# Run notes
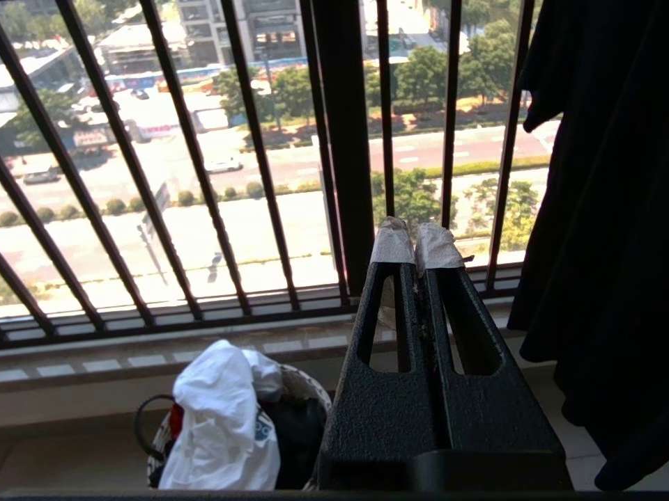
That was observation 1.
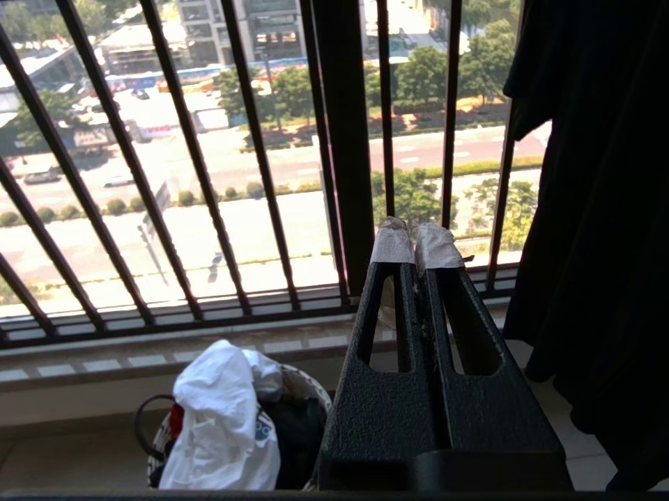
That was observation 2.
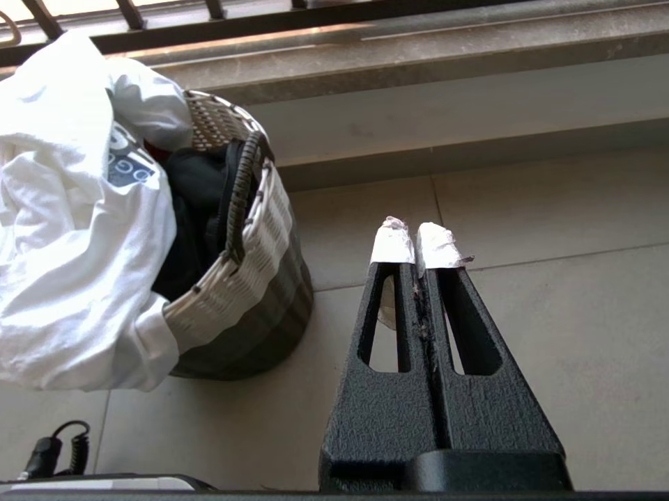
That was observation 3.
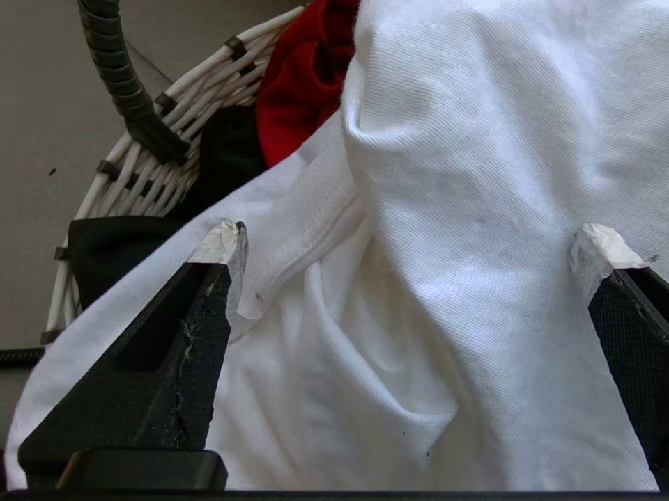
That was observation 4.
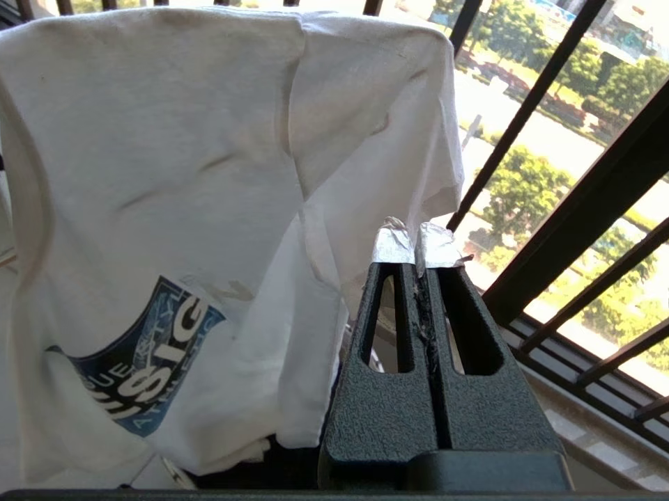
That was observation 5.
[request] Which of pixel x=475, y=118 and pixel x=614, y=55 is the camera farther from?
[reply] pixel x=475, y=118
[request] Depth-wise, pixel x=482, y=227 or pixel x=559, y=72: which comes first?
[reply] pixel x=559, y=72
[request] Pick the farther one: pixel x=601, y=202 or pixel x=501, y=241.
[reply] pixel x=501, y=241
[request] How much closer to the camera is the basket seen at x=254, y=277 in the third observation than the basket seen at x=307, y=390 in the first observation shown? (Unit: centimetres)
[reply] 45.6
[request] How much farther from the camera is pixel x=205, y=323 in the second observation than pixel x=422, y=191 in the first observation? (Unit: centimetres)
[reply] 18.9
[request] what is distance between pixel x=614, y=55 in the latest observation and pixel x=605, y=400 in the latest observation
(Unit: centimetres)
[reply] 59.5
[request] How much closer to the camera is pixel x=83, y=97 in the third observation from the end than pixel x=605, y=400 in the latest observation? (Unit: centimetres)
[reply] 33.2
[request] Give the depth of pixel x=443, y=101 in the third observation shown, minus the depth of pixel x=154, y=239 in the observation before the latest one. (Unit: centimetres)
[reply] 60.4
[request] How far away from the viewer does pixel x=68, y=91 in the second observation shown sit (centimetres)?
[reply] 83.9
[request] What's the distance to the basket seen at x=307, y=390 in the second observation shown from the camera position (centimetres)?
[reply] 96.9
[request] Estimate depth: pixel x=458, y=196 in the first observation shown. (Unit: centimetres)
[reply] 100.8
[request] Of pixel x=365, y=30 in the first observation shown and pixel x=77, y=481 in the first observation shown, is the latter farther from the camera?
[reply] yes
